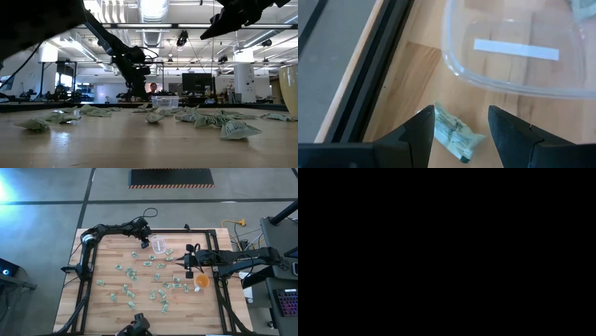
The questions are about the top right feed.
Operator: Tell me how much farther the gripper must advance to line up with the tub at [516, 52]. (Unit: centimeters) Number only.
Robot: 5
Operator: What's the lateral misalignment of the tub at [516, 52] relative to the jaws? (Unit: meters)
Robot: right by 0.06
